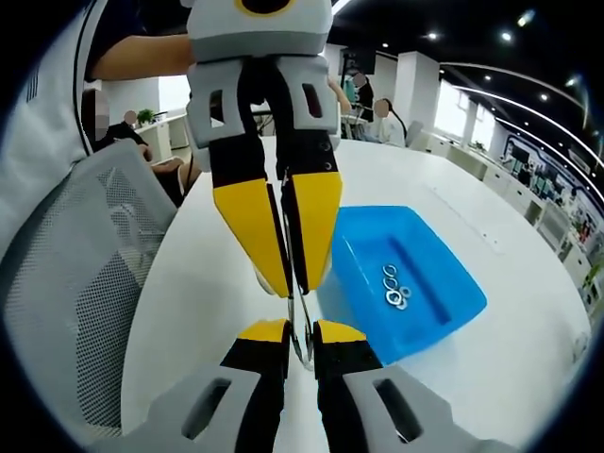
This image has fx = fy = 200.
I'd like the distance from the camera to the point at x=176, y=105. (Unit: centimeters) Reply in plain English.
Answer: The point at x=176, y=105 is at a depth of 306.5 centimeters.
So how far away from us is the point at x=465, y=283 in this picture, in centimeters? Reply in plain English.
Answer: From where the picture was taken, the point at x=465, y=283 is about 15.0 centimeters away.
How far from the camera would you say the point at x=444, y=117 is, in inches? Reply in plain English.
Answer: The range from the camera to the point at x=444, y=117 is 129.3 inches.
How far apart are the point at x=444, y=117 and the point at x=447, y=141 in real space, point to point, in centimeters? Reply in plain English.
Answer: The Euclidean distance from the point at x=444, y=117 to the point at x=447, y=141 measures 186.3 centimeters.
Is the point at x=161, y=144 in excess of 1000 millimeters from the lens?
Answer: Yes.
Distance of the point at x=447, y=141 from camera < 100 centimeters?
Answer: No.
